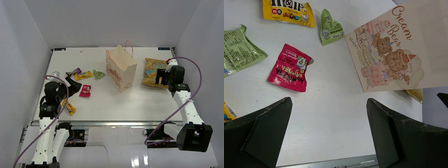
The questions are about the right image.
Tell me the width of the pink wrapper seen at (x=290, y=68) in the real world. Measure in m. 0.076 meters or so.
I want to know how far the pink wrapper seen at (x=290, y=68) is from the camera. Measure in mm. I'd estimate 337 millimeters.
